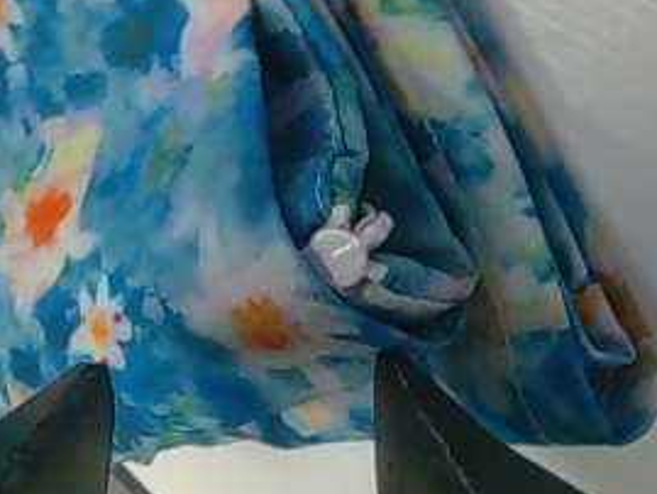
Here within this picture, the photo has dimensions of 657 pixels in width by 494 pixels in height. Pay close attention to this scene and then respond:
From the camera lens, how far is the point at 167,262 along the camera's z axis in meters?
0.146

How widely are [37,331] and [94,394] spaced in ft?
0.157

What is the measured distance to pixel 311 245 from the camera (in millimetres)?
131

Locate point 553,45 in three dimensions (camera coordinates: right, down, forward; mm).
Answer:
(29, -26, 128)

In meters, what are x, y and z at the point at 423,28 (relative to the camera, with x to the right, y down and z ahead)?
(0.013, -0.030, 0.133)

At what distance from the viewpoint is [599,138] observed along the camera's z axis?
5.13 inches

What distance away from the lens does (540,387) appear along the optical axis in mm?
143

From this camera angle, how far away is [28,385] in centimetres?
18.5

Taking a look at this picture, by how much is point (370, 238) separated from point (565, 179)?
0.029 metres

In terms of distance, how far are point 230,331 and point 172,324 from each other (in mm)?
11

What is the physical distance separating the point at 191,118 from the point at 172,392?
45 millimetres

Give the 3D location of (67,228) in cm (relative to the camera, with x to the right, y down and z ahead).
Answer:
(-4.6, -0.3, 16.8)

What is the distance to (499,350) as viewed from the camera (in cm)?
14.5

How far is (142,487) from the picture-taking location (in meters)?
0.322

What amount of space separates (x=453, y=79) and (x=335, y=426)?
0.194ft

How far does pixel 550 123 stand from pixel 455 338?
36 millimetres

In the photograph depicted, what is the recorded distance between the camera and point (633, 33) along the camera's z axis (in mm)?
120

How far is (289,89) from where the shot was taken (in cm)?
14.0
